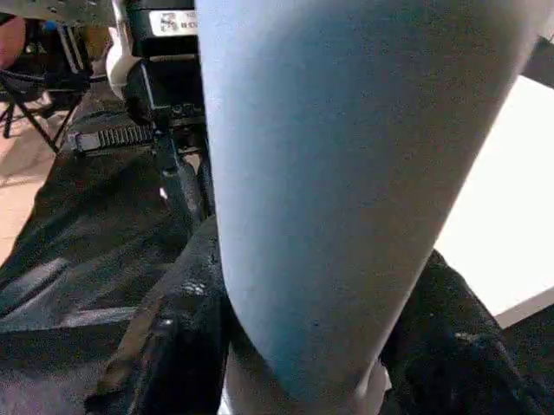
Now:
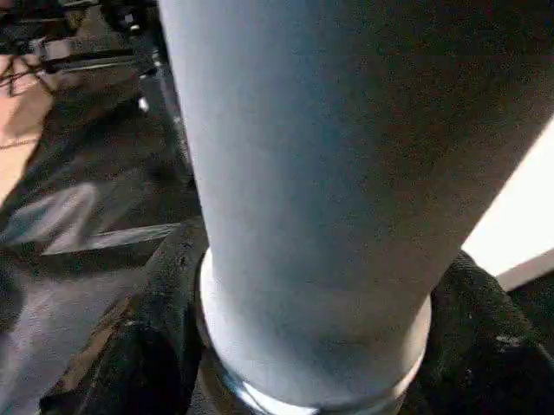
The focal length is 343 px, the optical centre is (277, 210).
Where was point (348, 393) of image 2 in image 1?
out of view
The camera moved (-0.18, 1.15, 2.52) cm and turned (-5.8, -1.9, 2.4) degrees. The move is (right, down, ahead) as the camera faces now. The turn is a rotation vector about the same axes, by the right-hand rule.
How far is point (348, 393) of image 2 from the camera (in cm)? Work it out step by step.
Same point in image 1: out of view, so can't triangulate
Depth by eye ~ 7.3 cm
